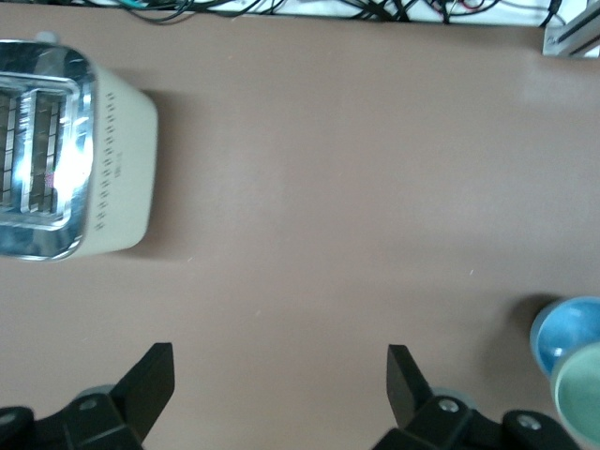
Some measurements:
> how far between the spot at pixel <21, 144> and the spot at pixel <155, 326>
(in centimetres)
About 32.3 cm
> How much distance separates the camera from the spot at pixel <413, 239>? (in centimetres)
About 56.5 cm
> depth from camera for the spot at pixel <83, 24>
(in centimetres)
About 58.1 cm
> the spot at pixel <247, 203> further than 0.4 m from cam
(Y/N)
Y
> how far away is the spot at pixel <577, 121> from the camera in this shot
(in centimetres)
About 54.6 cm
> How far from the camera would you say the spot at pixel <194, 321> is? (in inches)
About 23.2 in
